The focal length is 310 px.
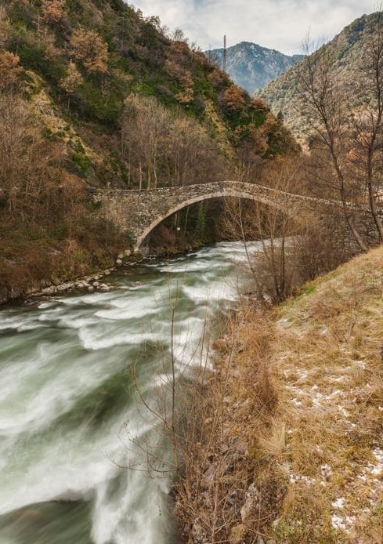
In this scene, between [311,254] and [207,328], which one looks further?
[311,254]

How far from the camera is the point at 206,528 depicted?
390 centimetres

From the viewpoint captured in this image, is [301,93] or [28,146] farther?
[28,146]

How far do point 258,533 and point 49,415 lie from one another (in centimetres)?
500

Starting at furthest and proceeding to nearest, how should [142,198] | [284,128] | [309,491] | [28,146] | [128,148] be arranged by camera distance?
[284,128] → [128,148] → [142,198] → [28,146] → [309,491]

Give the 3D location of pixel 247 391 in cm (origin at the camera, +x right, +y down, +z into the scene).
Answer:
(100, 215, 573)

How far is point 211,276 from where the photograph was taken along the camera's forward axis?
17052mm

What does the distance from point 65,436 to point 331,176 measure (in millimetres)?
16891

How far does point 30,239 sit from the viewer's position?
583 inches

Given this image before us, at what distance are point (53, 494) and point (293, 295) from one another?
27.8ft

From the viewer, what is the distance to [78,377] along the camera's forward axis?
8.03 metres

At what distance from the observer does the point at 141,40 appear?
43272 millimetres

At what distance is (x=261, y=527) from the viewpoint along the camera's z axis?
353cm

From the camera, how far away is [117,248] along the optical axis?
18631mm

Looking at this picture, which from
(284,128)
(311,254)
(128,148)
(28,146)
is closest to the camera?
(311,254)

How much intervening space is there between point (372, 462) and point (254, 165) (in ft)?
136

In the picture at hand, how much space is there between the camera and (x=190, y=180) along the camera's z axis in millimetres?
29675

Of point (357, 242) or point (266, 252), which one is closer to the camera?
point (266, 252)

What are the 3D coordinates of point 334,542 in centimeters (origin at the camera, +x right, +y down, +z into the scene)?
(136, 259, 311)

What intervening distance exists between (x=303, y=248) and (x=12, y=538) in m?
11.4

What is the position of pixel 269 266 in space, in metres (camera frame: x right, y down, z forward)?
(2.70, -0.22, 10.98)

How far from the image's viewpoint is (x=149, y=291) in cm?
1428

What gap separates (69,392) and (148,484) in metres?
3.35
